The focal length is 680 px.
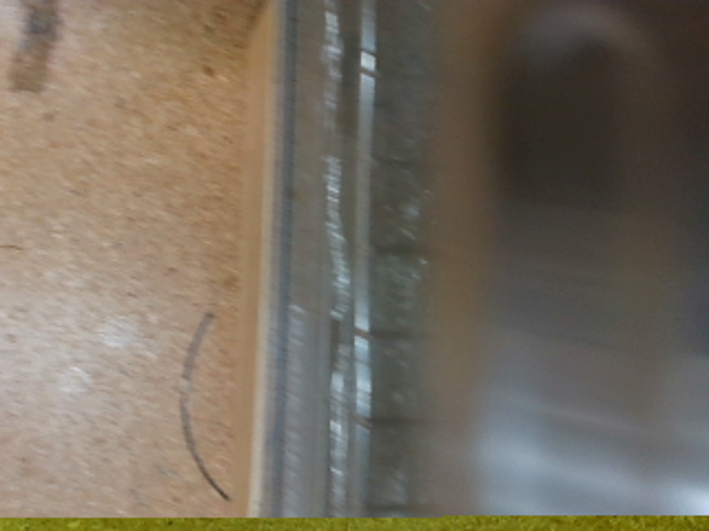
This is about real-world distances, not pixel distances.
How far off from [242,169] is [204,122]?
0.022 m

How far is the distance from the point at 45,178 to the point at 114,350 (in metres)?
0.067

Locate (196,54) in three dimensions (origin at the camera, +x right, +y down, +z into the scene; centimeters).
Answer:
(-6.4, -7.9, 25.7)

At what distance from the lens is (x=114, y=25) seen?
24.8 cm

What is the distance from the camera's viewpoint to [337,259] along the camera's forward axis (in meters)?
0.188

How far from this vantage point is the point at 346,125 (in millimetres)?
188

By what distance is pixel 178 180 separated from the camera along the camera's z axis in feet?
0.846

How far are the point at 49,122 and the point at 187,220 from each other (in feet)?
0.191

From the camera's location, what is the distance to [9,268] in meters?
0.243

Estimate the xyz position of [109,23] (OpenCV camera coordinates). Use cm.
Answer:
(-9.3, -8.7, 24.8)

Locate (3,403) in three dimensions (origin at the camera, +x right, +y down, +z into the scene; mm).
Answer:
(-130, 51, 245)

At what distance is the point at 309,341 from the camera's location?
0.614 feet

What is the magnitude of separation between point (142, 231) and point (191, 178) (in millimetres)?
27

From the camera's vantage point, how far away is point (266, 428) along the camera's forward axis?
0.194 m

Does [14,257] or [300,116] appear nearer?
[300,116]

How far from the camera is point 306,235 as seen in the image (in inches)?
7.40

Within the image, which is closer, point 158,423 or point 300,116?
point 300,116

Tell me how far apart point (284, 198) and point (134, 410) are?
120 millimetres

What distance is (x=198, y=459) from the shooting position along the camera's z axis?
266 millimetres

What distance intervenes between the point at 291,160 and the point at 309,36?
3.4 cm

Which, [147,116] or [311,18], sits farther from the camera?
[147,116]
